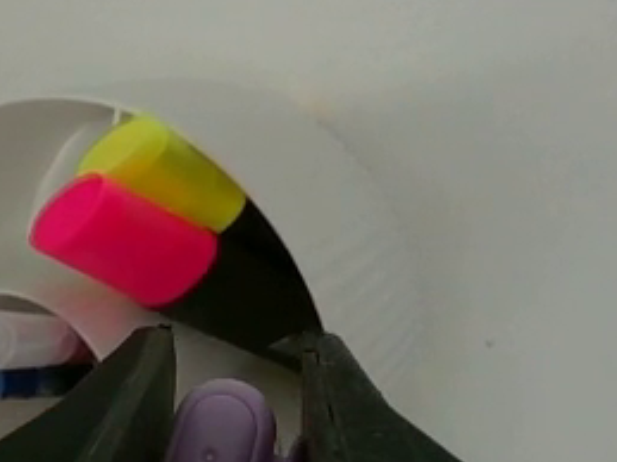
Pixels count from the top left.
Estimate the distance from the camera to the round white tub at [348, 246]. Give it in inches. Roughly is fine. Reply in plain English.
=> Measured from the camera, the round white tub at [348, 246] is 9 in away.
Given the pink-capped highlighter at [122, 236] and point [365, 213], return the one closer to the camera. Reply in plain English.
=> Comparing the pink-capped highlighter at [122, 236] with point [365, 213], the nearer to the camera is the pink-capped highlighter at [122, 236].
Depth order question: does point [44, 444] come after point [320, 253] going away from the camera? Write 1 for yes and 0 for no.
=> 0
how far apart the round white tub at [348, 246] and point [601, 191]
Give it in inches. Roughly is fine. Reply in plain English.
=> A straight line from the round white tub at [348, 246] to point [601, 191] would be 3 in long.
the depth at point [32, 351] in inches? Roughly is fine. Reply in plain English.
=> The photo places point [32, 351] at a depth of 8 in.
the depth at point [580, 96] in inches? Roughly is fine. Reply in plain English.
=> The camera sees point [580, 96] at a depth of 11 in.
